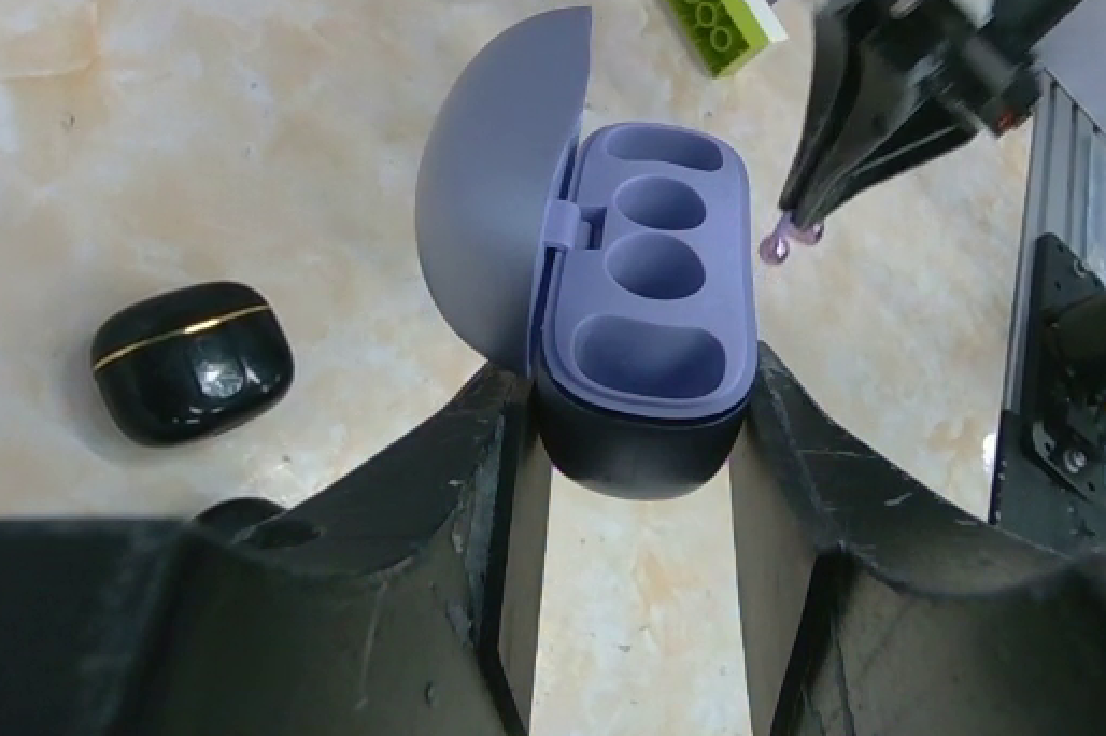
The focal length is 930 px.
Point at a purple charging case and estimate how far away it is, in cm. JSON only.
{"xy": [586, 248], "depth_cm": 12.5}
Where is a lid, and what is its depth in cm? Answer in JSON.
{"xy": [511, 115], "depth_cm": 12.3}
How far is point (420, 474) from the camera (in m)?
0.089
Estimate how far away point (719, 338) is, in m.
0.115
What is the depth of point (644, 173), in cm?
13.3
